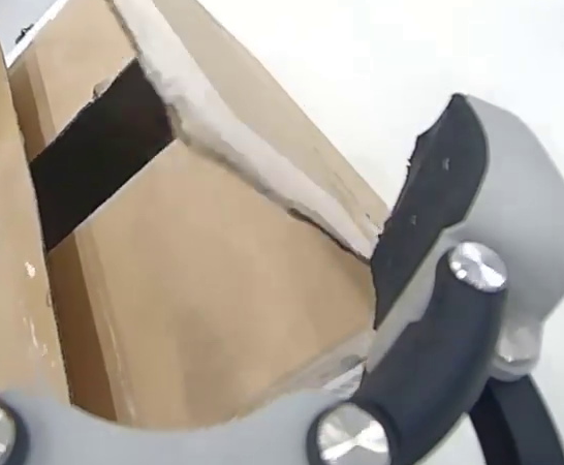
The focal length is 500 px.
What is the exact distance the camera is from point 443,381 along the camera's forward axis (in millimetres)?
76

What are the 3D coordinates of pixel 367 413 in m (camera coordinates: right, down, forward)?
(0.009, 0.021, 0.068)

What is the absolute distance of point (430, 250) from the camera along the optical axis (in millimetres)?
88

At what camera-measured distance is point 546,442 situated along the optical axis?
3.50 inches

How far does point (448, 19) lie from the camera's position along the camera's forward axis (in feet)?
1.160

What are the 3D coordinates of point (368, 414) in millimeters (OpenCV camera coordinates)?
(10, 22, 69)

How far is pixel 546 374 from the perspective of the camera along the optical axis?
28.9cm

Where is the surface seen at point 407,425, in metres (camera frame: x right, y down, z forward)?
(0.015, 0.024, 0.073)

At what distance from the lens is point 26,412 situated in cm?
6.3

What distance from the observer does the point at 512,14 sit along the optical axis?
0.334 metres

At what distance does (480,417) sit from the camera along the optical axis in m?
0.096

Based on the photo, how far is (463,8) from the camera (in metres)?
0.350
